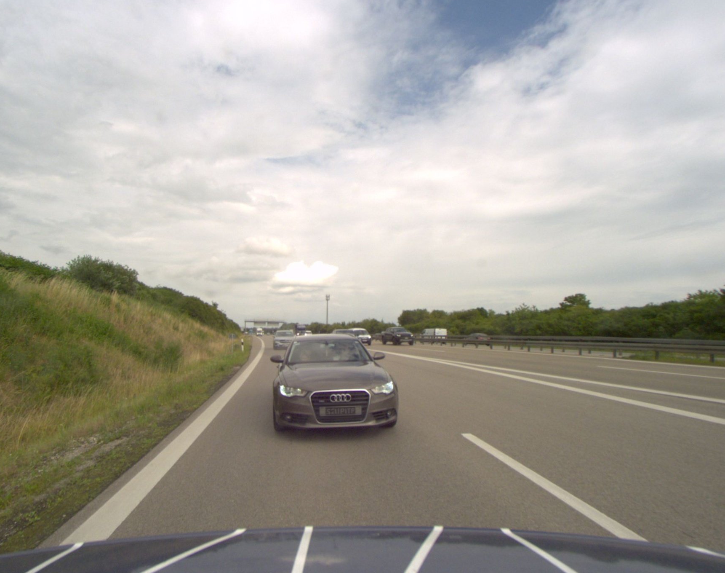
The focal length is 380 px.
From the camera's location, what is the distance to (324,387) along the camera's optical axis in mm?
5226

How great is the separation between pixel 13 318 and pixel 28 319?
1.34ft

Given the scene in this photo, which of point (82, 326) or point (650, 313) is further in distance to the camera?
point (650, 313)

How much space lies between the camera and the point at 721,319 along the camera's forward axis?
3526 cm

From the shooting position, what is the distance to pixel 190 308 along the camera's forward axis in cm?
5190

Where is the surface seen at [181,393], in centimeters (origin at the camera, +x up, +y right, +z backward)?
(-286, -492, -949)

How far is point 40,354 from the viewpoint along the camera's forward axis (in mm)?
9942

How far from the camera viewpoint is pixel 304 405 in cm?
481

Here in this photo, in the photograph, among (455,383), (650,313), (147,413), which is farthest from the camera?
(650,313)

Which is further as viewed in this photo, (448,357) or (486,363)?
(448,357)

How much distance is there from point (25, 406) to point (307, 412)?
24.4ft

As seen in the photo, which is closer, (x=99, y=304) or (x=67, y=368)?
(x=67, y=368)

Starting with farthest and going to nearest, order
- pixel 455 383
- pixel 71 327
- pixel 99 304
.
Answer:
1. pixel 99 304
2. pixel 71 327
3. pixel 455 383

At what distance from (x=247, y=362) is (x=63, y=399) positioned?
35.3 ft

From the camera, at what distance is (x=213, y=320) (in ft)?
200

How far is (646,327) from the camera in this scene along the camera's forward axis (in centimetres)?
3947

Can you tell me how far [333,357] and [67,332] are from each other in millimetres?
11373

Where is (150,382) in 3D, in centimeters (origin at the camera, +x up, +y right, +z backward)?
(-353, -794, -1296)

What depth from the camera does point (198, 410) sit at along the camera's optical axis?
767 centimetres

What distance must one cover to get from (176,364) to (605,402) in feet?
53.2

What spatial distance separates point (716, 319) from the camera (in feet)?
117

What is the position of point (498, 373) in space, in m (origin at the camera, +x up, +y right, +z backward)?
(-3.07, 4.54, -13.75)

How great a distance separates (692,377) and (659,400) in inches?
222
